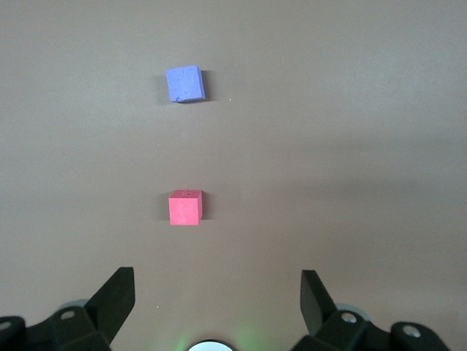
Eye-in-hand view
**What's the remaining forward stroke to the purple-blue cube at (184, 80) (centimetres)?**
Close to 38.5 cm.

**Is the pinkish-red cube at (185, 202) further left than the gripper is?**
yes

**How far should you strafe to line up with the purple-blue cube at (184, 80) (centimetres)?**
8.7 cm to the left, approximately.

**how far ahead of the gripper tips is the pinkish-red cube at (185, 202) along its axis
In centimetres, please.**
41.4 cm from the fingertips.

